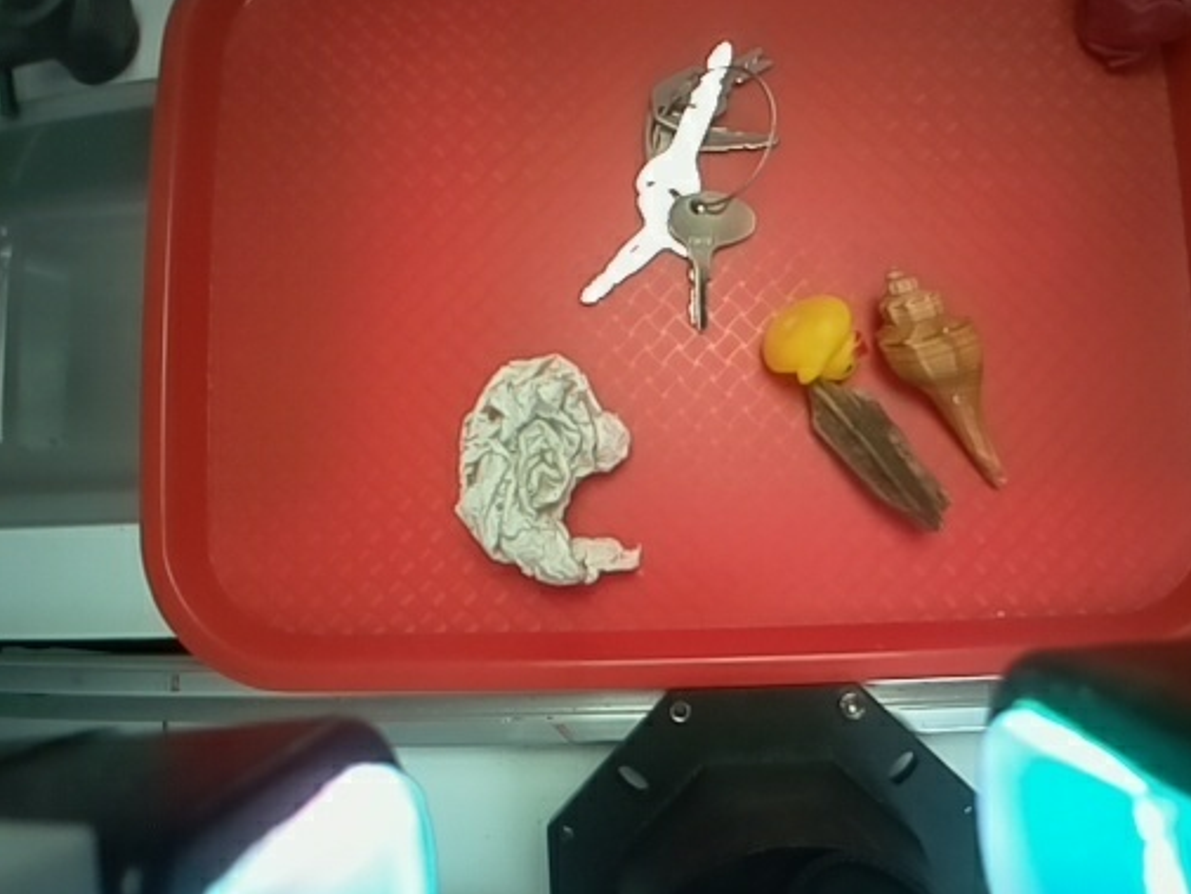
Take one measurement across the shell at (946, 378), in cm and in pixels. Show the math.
Physical size ≈ 2.8 cm
Edge pixels: (924, 398), (981, 348)
Apparent size = √((981 − 924)² + (398 − 348)²) = 76 px
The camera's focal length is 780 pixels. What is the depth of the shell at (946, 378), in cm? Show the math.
Distance = focal length × physical size ÷ apparent size = 780 × 2.8 ÷ 76 = 28.7 cm
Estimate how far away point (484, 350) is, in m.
0.298
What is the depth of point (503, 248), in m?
0.300
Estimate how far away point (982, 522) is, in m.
0.296
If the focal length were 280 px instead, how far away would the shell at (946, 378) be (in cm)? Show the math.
Distance = focal length × physical size ÷ apparent size = 280 × 2.8 ÷ 76 = 10.3 cm
